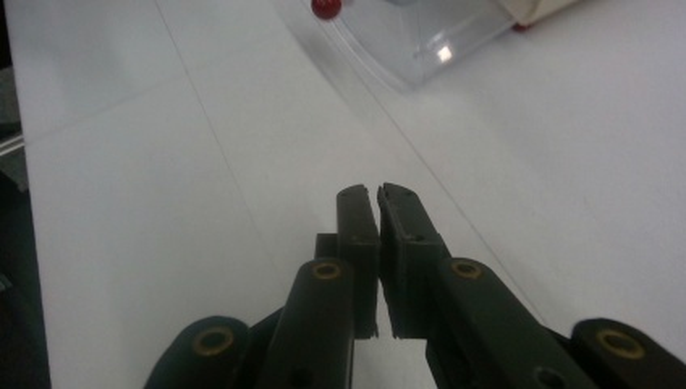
**From the viewpoint of this shot, is the spot at pixel x=374, y=127 under 9 cm away? Reply YES or NO.**
NO

**does the camera sit more than 6 cm from the spot at pixel x=359, y=188
Reply YES or NO.**
YES

**Tell which is farther away: the spot at pixel x=618, y=313 or the spot at pixel x=151, y=57.**
Seen from the camera, of the spot at pixel x=618, y=313 and the spot at pixel x=151, y=57 the further one is the spot at pixel x=151, y=57.

**Camera-to-spot at pixel x=654, y=26 range?**
The estimated depth of the spot at pixel x=654, y=26 from the camera is 21.3 cm.

**camera to the spot at pixel x=387, y=128 distance pls**
The distance from the camera to the spot at pixel x=387, y=128 is 19.6 cm.

